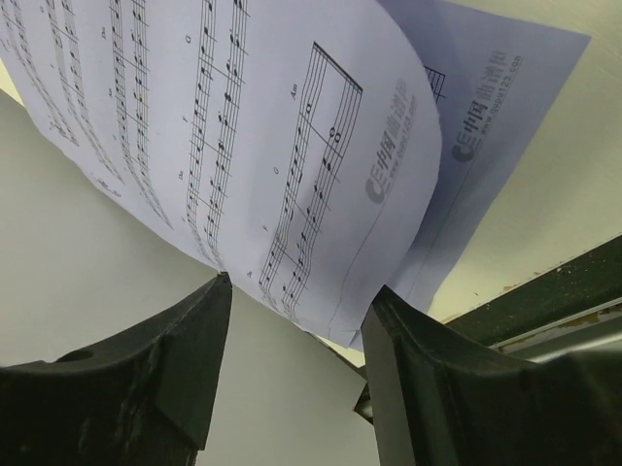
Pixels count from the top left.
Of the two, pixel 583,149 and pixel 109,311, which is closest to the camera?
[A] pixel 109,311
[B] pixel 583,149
B
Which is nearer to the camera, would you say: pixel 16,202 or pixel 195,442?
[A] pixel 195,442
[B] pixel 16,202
A
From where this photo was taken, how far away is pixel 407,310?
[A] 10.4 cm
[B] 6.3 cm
A
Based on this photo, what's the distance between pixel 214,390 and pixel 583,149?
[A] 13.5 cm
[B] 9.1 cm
A
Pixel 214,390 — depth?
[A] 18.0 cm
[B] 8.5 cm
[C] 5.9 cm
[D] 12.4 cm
D
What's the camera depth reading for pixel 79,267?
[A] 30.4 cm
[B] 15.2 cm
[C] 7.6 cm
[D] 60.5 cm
A
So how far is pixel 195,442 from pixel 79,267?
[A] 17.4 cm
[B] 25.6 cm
B
